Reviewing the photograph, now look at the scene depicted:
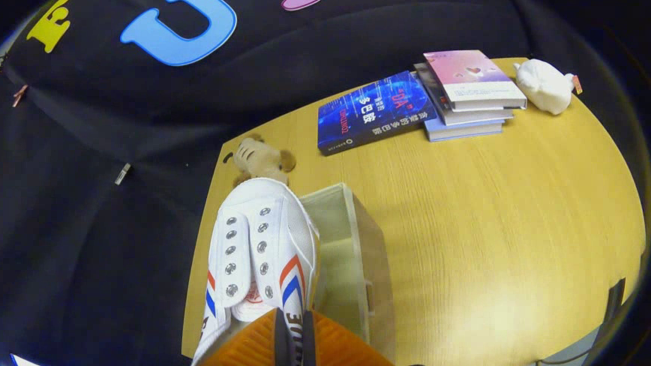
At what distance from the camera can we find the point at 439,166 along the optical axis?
44.1cm

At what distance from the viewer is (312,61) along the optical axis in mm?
680

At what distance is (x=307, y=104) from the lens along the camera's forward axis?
82.0 centimetres

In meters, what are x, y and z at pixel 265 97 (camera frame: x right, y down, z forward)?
(-0.194, -0.341, 0.785)

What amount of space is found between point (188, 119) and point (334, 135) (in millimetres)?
617

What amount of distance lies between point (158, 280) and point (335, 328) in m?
1.02

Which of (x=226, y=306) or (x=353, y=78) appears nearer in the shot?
(x=226, y=306)

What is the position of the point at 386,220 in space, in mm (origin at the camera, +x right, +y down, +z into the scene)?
(110, 73, 425)

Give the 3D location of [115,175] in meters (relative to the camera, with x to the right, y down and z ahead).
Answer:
(-0.884, -0.077, 0.770)

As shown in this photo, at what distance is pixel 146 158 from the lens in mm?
880

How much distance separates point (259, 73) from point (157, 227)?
2.695 ft

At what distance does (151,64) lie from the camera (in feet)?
1.88

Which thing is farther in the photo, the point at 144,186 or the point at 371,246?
the point at 144,186

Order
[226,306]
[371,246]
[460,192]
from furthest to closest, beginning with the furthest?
[460,192], [371,246], [226,306]

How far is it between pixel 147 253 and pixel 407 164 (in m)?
1.01

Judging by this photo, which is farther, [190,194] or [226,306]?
[190,194]

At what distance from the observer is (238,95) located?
0.76m

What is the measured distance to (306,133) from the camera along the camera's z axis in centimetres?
69.5

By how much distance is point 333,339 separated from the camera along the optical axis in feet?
0.31

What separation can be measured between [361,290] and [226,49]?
2.559 ft

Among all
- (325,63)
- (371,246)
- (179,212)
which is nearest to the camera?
(371,246)

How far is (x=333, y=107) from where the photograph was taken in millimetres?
614

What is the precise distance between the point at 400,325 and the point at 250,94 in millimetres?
837
